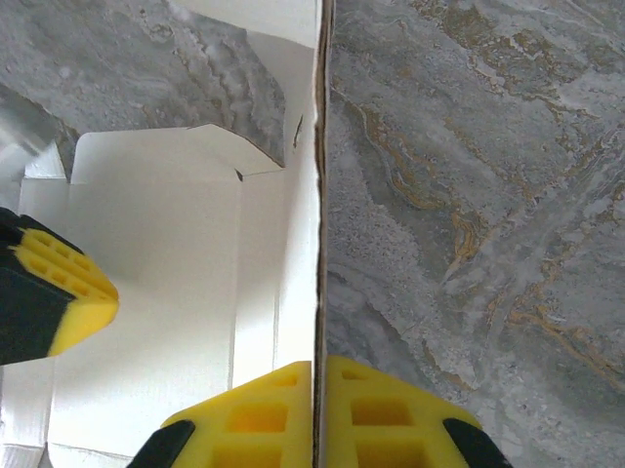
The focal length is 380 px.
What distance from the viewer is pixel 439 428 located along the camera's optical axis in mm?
60

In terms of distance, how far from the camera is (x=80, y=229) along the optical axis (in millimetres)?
291

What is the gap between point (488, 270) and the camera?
23.3cm

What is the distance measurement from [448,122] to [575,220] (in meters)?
0.10

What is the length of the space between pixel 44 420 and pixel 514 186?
1.187 ft

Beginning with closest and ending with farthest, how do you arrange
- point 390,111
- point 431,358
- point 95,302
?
1. point 95,302
2. point 431,358
3. point 390,111

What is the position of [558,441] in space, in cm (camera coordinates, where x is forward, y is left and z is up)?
(21.0, -13.6, -11.5)

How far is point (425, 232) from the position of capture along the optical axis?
0.24 meters

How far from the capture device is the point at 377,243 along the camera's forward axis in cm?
24.9

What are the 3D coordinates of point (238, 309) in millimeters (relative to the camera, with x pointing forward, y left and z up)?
(256, 50, -50)

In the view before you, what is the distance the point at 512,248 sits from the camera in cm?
23.2

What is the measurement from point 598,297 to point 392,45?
21.0 centimetres

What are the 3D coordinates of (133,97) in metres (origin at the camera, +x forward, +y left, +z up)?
(0.308, 0.147, 0.112)

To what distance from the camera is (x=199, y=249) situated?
0.27 metres

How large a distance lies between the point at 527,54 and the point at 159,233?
0.923 feet

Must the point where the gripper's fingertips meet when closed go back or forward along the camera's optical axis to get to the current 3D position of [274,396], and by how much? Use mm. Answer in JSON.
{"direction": "back", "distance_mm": 20}

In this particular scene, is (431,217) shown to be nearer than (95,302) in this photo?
No

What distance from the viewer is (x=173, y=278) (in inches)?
10.54

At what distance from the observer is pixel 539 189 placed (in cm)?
23.5

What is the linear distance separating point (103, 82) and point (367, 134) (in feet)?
0.75

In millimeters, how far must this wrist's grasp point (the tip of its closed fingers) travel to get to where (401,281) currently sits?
159

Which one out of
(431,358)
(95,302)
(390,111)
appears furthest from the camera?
(390,111)

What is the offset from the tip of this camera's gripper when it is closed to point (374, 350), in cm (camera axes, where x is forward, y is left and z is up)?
(14.5, -3.7, -3.7)

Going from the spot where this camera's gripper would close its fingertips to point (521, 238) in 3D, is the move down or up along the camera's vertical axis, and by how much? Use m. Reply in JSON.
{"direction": "up", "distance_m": 0.033}

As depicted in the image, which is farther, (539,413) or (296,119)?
(296,119)

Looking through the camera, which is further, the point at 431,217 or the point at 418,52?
the point at 418,52

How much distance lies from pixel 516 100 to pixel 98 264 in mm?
316
